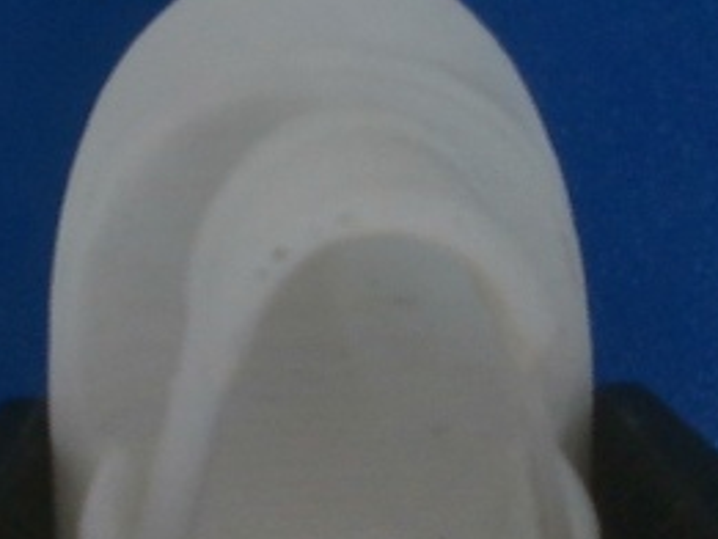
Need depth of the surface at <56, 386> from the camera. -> The depth is 0.131 m.
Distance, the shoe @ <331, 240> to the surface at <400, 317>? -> 0.011 m
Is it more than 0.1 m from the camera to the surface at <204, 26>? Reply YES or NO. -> YES
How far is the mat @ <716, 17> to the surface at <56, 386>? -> They're about 0.080 m apart.
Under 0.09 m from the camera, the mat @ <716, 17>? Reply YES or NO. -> NO
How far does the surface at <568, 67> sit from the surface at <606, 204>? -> About 0.016 m apart.
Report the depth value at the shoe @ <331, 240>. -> I'd estimate 0.127 m.
